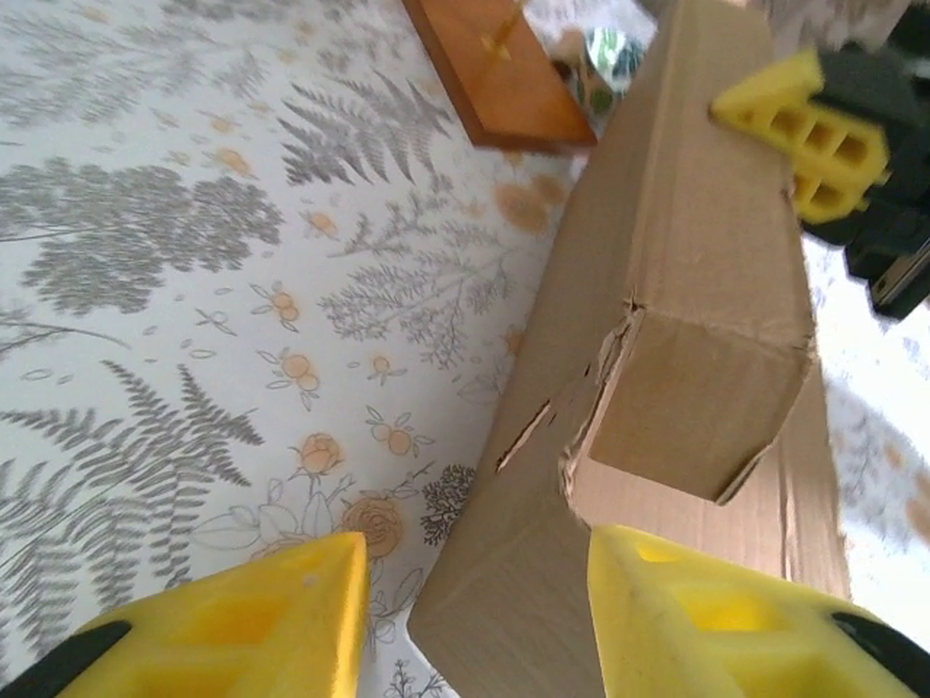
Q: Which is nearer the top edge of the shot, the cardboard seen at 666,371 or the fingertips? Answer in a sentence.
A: The cardboard seen at 666,371 is nearer the top of the shot than the fingertips.
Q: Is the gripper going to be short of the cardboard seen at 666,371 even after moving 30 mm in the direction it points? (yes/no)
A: Yes.
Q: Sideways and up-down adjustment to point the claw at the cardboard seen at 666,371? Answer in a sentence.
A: Go 50 mm right and 2 mm up.
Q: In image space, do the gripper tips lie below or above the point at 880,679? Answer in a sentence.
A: The gripper tips appear above the point at 880,679 in the picture.
